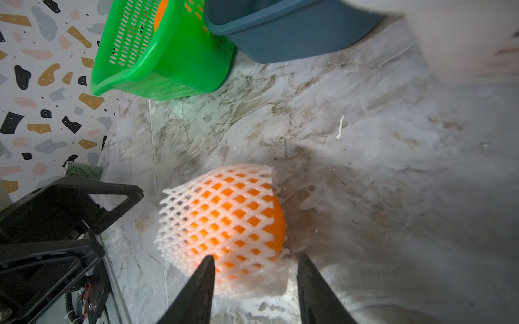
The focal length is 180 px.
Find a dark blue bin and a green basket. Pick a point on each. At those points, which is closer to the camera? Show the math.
Dark blue bin: pixel (278, 30), depth ~ 13.9 cm
Green basket: pixel (172, 63), depth ~ 18.4 cm
Depths: 13.9 < 18.4
Closer to the camera: dark blue bin
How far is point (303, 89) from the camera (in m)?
0.17
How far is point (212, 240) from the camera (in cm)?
11.4
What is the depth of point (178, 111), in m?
0.30
